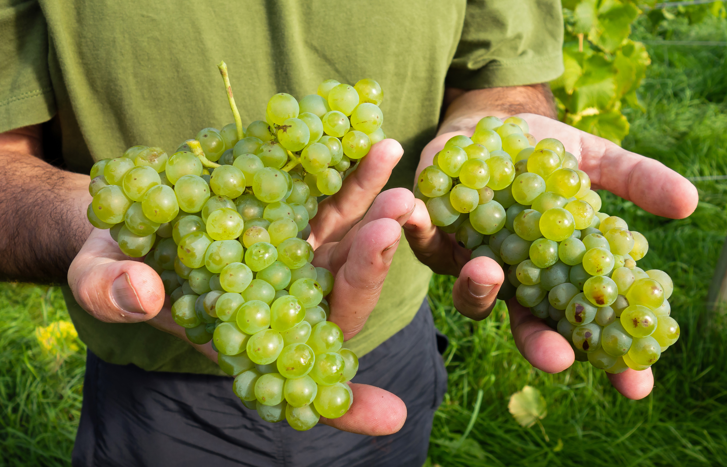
(1) how far is it the bunch of green grapes located at column 250, row 241 to the grape stem located at column 231, row 99
Options: 8 centimetres | 15 centimetres | 4 centimetres | 2 centimetres
Solution: 8 centimetres
(2) Under 23 centimetres from the camera, the bunch of green grapes located at column 250, row 241?
Options: No | Yes
Solution: No
(3) Tell me if the grape stem located at column 231, row 99 is farther away than the surface at column 52, row 176.
Options: Yes | No
Solution: No
(4) How far from the camera would you say the surface at column 105, row 216 is?
Options: 31 centimetres | 58 centimetres
Solution: 31 centimetres
(5) Looking at this photo, is the surface at column 225, row 388 farther from the camera than the surface at column 564, row 280?
Options: Yes | No
Solution: Yes
(6) What's the 3D distance the surface at column 105, row 216 to the surface at column 52, row 176?
Options: 1 centimetre | 3 centimetres | 12 centimetres | 6 centimetres
Solution: 12 centimetres
